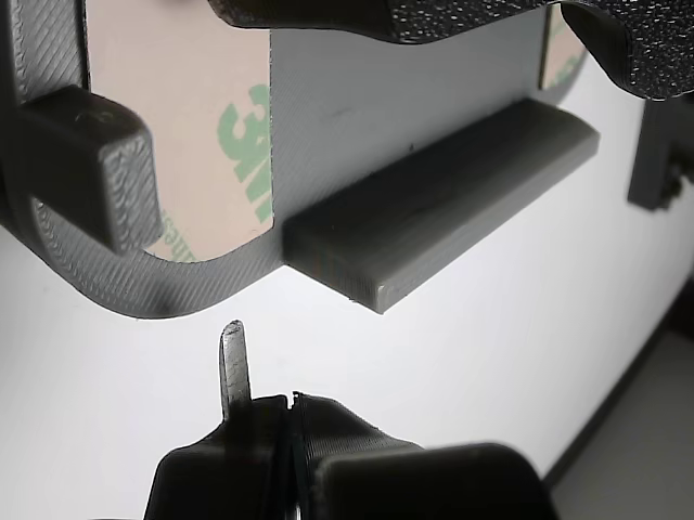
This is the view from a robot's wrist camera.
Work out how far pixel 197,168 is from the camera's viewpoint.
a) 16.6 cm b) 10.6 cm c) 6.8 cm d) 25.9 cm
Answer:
b)
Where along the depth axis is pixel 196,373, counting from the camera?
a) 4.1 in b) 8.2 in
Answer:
b)
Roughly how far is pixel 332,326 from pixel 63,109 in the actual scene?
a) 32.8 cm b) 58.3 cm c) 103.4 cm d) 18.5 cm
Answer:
d)
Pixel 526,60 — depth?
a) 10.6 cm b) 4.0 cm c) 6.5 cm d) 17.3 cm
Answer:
d)
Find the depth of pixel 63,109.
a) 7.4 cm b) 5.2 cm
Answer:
a)
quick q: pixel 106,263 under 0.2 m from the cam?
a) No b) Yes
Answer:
b)
